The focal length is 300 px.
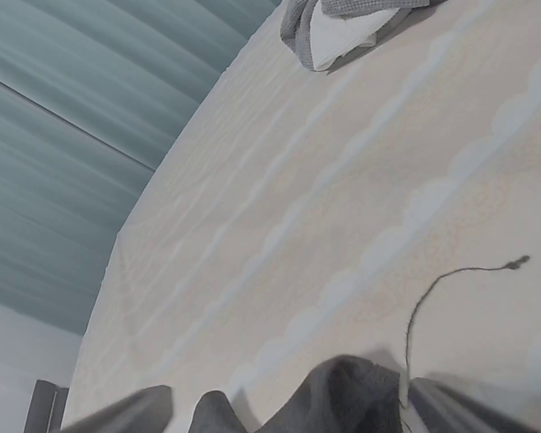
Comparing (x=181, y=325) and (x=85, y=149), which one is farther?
(x=85, y=149)

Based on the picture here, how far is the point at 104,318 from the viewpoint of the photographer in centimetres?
65.2

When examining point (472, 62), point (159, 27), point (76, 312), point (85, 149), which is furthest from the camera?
point (76, 312)

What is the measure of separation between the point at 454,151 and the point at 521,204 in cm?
4.3

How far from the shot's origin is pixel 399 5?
18.2 cm

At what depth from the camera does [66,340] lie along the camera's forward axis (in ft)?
6.67

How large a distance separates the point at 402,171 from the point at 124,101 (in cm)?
150.8

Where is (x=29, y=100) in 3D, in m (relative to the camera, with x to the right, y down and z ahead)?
(-1.201, -0.590, 1.206)

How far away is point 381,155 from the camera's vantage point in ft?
0.53

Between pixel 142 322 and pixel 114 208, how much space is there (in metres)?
1.46

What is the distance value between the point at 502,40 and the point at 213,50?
140.0cm

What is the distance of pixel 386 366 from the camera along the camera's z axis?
0.10 metres

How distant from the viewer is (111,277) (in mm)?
861

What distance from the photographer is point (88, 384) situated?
0.53 meters

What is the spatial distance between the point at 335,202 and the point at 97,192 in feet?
5.63

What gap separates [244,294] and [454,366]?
0.484 feet

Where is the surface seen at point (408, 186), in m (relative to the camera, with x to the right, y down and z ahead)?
(0.067, -0.015, 0.136)

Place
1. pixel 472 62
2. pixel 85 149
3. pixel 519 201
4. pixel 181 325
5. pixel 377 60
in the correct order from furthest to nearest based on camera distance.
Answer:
pixel 85 149, pixel 181 325, pixel 377 60, pixel 472 62, pixel 519 201

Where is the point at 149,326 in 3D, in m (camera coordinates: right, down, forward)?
(-0.150, 0.134, 0.341)

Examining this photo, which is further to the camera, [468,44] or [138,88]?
[138,88]

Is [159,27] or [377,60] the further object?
[159,27]

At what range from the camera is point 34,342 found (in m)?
1.81

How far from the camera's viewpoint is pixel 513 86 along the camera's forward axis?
109 millimetres
